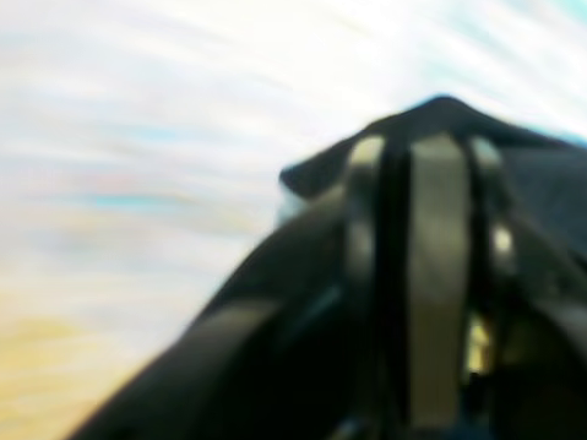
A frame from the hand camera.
depth of point column 167, row 80:
21.7 centimetres
estimated 3D distance, point column 162, row 332 to point column 511, row 120:
12.6 centimetres
point column 162, row 332 z distance from camera:
20.5 centimetres
point column 157, row 395 / point column 167, row 80 distance:
16.1 centimetres
